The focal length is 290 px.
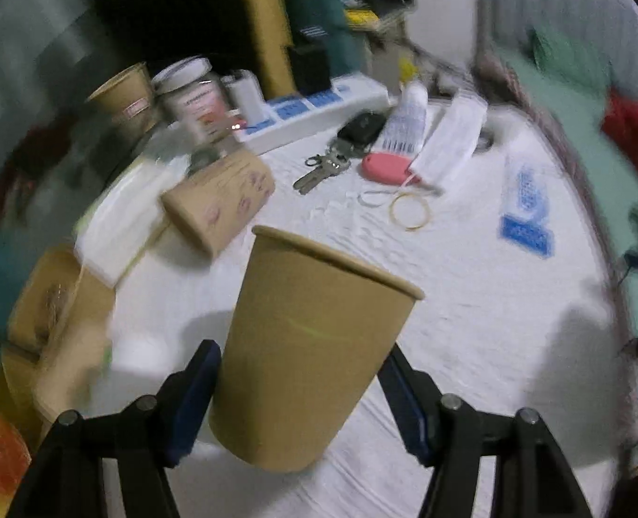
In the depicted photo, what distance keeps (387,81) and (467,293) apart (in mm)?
1365

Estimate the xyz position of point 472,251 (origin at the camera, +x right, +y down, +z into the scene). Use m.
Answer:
(0.122, -0.007, 0.207)

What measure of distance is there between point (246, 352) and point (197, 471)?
14.3 cm

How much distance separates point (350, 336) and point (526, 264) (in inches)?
7.58

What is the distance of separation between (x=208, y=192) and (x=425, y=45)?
6.341ft

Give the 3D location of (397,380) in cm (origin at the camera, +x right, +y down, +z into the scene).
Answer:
(2.7, 4.1, 9.0)

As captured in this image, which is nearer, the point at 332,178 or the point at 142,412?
the point at 142,412

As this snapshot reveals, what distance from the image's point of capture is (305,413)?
0.088 m

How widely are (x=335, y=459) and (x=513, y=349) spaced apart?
5.53 inches

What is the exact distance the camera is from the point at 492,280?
0.192 m

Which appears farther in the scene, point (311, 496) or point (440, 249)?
point (440, 249)

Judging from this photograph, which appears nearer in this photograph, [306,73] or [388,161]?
[388,161]

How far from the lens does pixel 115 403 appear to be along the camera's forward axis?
17.7 cm

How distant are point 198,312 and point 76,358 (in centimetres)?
10.8

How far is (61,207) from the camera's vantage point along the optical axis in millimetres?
442

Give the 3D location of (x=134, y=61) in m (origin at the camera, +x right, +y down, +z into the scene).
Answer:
(-0.541, -0.614, 0.591)

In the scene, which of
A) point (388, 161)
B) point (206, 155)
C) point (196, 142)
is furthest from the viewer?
point (196, 142)

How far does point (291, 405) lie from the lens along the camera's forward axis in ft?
0.284

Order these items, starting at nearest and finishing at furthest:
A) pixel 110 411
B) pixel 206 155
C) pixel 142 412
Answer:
pixel 142 412 < pixel 110 411 < pixel 206 155

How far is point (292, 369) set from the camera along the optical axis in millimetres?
86

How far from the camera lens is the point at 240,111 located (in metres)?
0.290

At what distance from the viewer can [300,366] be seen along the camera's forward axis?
85mm

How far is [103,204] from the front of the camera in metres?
0.221
